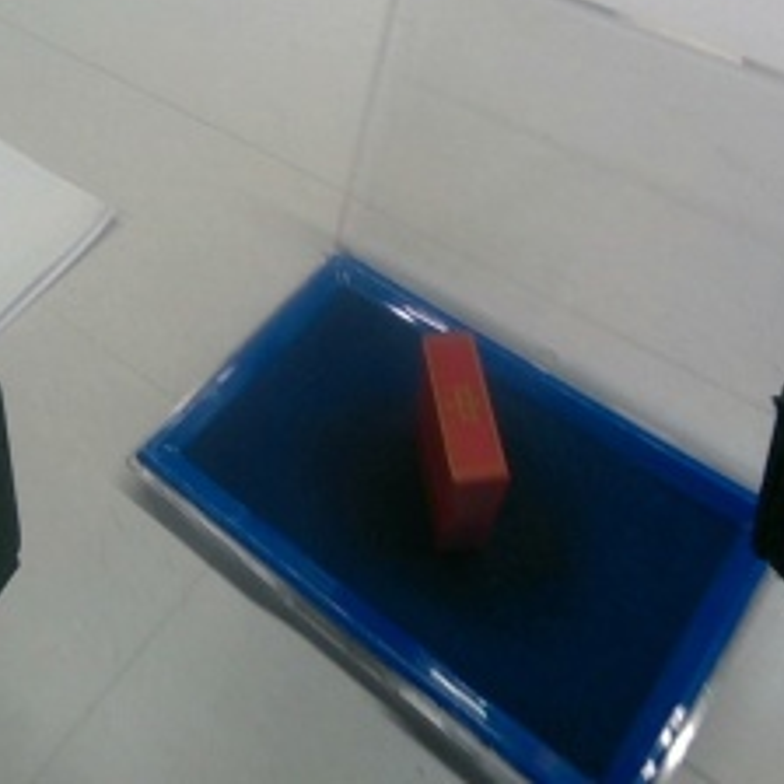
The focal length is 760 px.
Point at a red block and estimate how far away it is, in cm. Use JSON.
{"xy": [467, 474], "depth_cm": 14.5}
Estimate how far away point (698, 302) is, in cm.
22.1
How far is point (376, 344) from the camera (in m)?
0.204
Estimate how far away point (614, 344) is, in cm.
21.6
